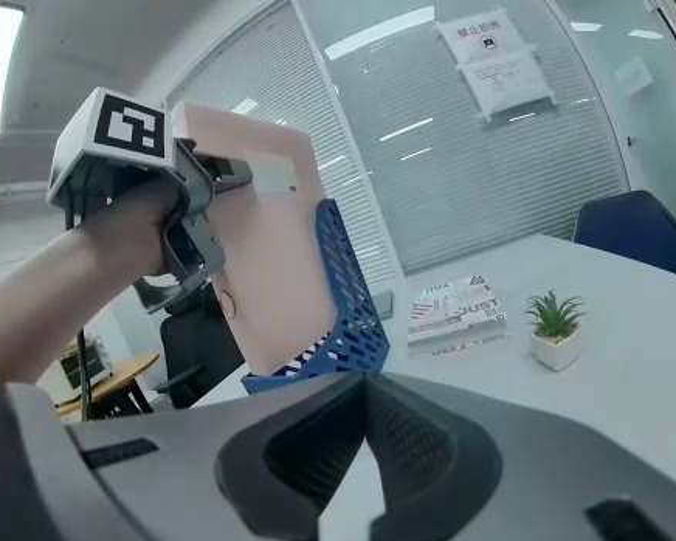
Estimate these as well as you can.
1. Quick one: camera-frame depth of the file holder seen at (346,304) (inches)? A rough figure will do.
14
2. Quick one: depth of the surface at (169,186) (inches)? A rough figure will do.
6
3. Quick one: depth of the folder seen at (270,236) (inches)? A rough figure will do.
11
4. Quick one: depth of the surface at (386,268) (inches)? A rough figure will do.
37
